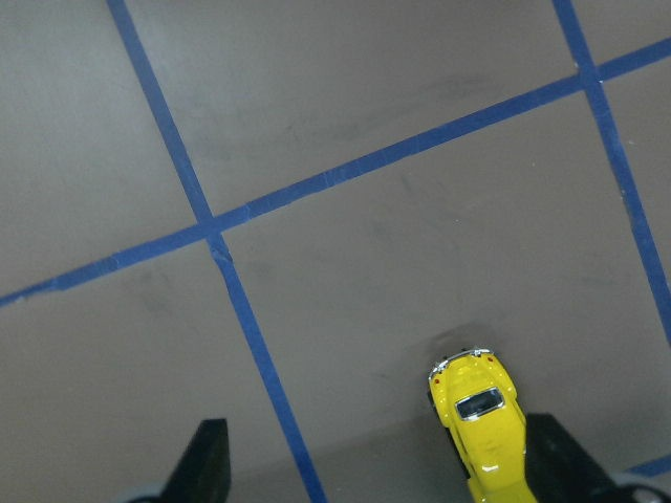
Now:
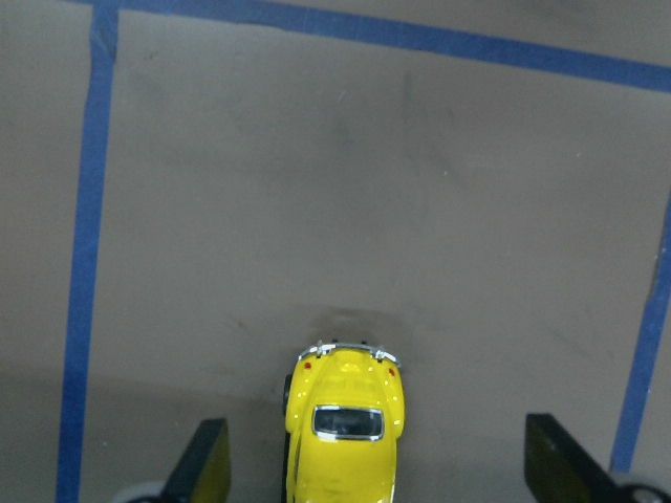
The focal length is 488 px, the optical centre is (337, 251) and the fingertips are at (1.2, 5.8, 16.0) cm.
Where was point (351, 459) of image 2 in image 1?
[493, 424]
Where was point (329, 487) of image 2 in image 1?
[488, 447]
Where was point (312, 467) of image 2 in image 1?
[472, 441]
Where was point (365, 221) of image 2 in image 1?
[424, 275]
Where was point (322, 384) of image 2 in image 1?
[451, 388]
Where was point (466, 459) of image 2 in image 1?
[570, 388]
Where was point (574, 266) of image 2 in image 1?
[570, 232]
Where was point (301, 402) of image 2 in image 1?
[445, 405]
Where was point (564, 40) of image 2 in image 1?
[484, 102]
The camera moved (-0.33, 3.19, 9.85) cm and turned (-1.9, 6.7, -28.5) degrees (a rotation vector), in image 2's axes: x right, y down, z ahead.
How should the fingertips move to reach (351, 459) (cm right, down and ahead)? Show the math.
In image 1: (493, 424)
Lens distortion: small
Without the rotation = (493, 424) rotated by (1.9, -6.7, 28.5) degrees = (340, 441)
Parallax in y = 441 - 459 = -18 px
Pixels from centre = 441 - 251 = 190 px
Depth = (focal length * move down - pixels from centre * move ahead) / parallax = (488 * 3.19 - 190 * 9.85) / (-18) = (1556.72 - 1871.5) / (-18) = -314.78 / (-18) = 17.5 cm
Right of the camera = (x - centre x) * depth / focal length = (351 - 337) * 17.5 / 488 = 0.5 cm
Down from the camera = (y - centre y) * depth / focal length = (459 - 251) * 17.5 / 488 = 7.5 cm
Offset = (right, down, depth) - fingertips = (0.5, 7.5, 17.5) - (1.2, 5.8, 16.0) = (-0.7, 1.7, 1.5) cm
Would closing now pinch that exact spot? maybe
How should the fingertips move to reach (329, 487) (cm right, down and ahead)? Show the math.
In image 1: (488, 447)
Lens distortion: small
Without the rotation = (488, 447) rotated by (1.9, -6.7, 28.5) degrees = (325, 459)
Parallax in y = 459 - 487 = -28 px
Pixels from centre = 459 - 251 = 208 px
Depth = (focal length * move down - pixels from centre * move ahead) / parallax = (488 * 3.19 - 208 * 9.85) / (-28) = (1556.72 - 2048.8) / (-28) = -492.08 / (-28) = 17.6 cm
Right of the camera = (x - centre x) * depth / focal length = (329 - 337) * 17.6 / 488 = -0.3 cm
Down from the camera = (y - centre y) * depth / focal length = (487 - 251) * 17.6 / 488 = 8.5 cm
Offset = (right, down, depth) - fingertips = (-0.3, 8.5, 17.6) - (1.2, 5.8, 16.0) = (-1.5, 2.7, 1.6) cm
Would closing now pinch that exact spot? no
